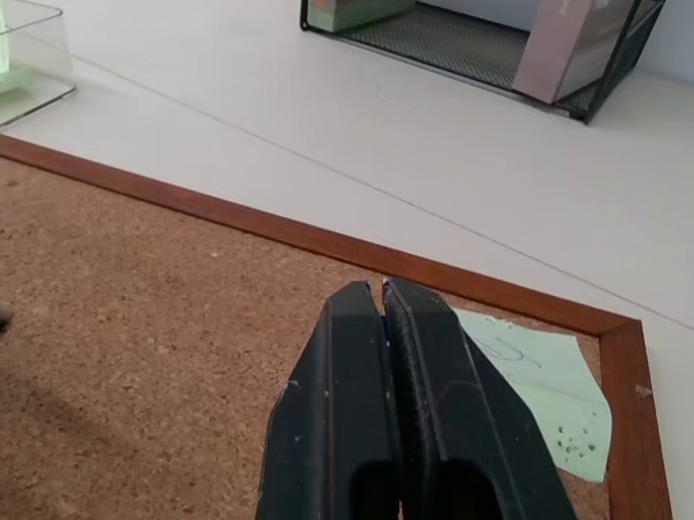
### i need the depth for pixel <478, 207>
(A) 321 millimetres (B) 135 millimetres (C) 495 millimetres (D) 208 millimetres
(A) 321 millimetres

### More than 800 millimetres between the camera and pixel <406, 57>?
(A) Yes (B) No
(B) No

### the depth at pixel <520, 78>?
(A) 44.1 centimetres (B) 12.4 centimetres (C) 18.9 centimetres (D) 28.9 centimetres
(A) 44.1 centimetres

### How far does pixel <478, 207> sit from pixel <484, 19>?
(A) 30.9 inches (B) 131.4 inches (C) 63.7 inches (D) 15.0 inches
(D) 15.0 inches

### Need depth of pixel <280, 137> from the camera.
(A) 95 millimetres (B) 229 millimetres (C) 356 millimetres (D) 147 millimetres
(C) 356 millimetres

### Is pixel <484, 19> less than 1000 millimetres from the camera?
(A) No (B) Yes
(B) Yes

